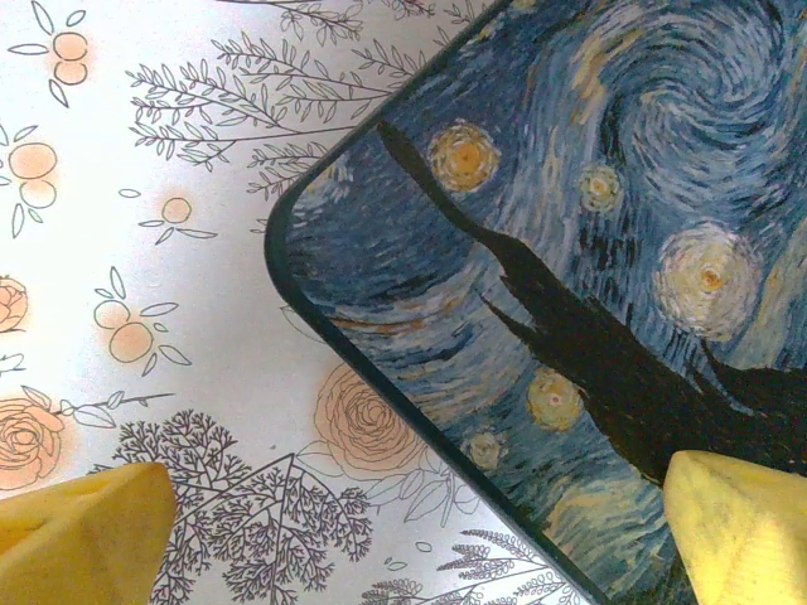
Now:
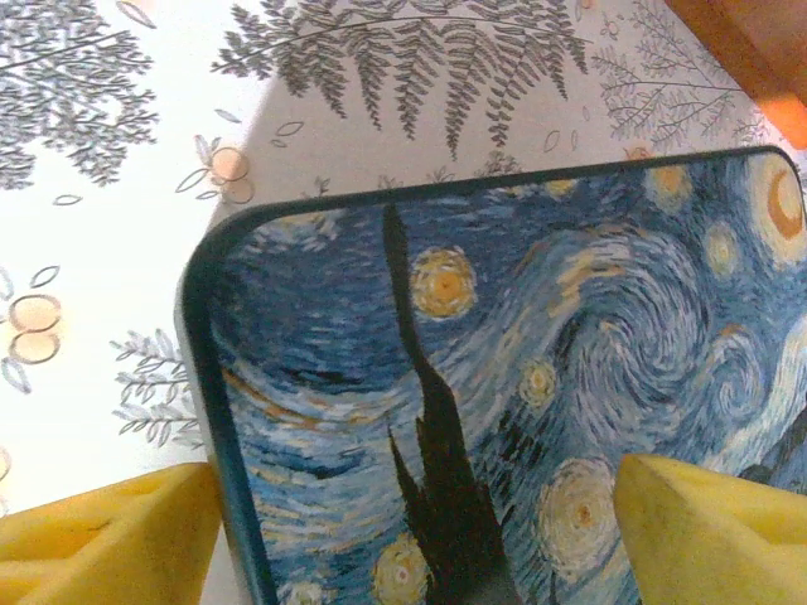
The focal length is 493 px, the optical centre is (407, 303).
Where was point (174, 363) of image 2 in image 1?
[177, 92]
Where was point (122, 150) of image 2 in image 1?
out of view
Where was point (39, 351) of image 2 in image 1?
[74, 75]
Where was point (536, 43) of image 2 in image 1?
out of view
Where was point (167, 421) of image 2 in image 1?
[172, 140]
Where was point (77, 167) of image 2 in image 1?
out of view
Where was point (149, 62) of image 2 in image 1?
out of view
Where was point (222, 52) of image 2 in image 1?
out of view
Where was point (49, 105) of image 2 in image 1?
out of view
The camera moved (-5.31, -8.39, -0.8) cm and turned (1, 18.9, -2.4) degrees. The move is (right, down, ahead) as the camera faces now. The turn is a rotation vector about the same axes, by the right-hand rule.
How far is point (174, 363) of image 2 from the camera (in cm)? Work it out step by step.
In image 1: (177, 92)
Lens distortion: small
With the camera's turn undone = (177, 92) rotated by (-1, -18.9, 2.4) degrees = (-51, 35)
Parallax in y = 35 - 363 = -328 px
Pixels from centre = 35 - 303 = -268 px
Depth = (focal length * move down - pixels from centre * move ahead) / parallax = (493 * (-8.39) - (-268) * (-0.8)) / (-328) = (-4136.27 - 214.4) / (-328) = -4350.67 / (-328) = 13.3 cm
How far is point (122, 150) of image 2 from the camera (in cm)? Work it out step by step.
In image 1: out of view, so can't triangulate
Estimated depth: about 12.8 cm
